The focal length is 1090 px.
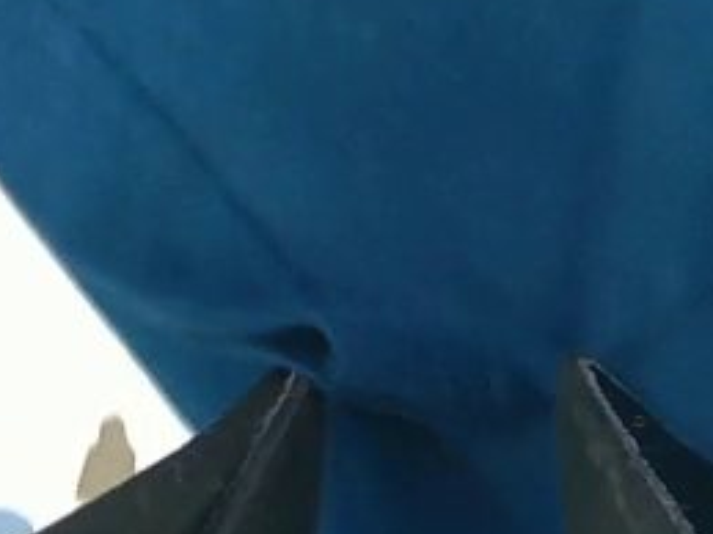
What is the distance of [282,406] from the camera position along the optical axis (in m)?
0.125

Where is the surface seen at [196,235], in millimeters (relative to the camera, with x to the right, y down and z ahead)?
(-23, -5, 162)

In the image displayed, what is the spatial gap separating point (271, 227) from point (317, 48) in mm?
27

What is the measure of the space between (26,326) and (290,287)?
52mm

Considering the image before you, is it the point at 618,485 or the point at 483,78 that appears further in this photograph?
the point at 483,78

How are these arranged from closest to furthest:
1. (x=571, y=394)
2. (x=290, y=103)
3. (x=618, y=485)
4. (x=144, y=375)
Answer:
(x=618, y=485)
(x=571, y=394)
(x=290, y=103)
(x=144, y=375)

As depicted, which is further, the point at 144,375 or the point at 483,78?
the point at 144,375

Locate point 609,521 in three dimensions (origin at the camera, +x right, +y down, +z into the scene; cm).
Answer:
(2.4, 2.4, 10.2)

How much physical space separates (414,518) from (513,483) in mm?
16

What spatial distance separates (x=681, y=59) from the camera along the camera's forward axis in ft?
0.454

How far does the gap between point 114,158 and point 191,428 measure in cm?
4.3

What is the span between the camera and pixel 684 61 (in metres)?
0.138

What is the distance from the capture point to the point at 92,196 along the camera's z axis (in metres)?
0.165

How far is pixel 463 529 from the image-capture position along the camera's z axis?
163 millimetres

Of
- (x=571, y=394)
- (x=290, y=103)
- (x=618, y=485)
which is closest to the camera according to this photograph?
(x=618, y=485)

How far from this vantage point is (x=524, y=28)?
0.145 meters

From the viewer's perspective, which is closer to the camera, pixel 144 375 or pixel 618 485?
pixel 618 485

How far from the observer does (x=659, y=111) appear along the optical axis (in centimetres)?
14.0

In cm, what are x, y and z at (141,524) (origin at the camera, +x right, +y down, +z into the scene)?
(-1.7, 2.1, 9.0)

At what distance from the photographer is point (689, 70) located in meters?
0.138

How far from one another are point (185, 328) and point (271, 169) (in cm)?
2.8

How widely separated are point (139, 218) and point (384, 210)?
37mm

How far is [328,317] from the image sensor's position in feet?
0.517
